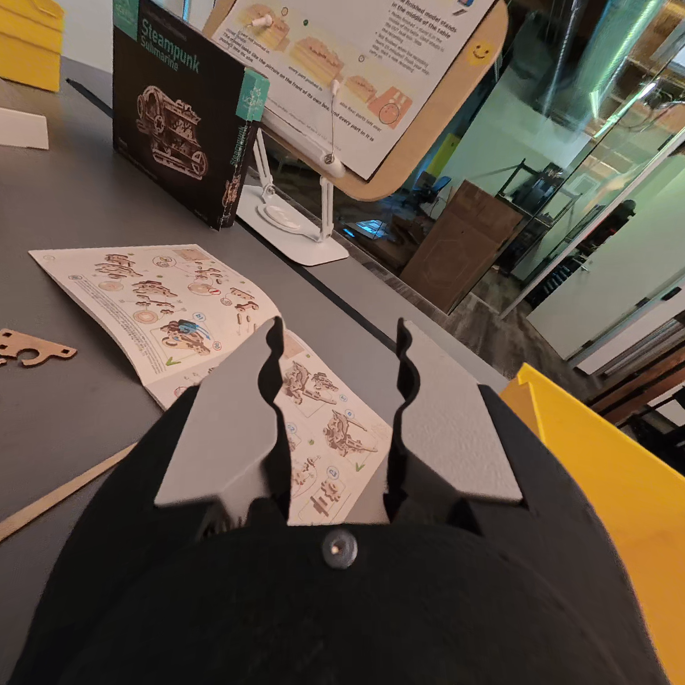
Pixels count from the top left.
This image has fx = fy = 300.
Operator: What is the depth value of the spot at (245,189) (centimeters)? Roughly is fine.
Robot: 53
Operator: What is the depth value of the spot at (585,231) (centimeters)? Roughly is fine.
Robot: 300
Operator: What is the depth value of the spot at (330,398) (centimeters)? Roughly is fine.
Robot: 27
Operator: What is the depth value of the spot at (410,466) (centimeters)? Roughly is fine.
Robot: 7
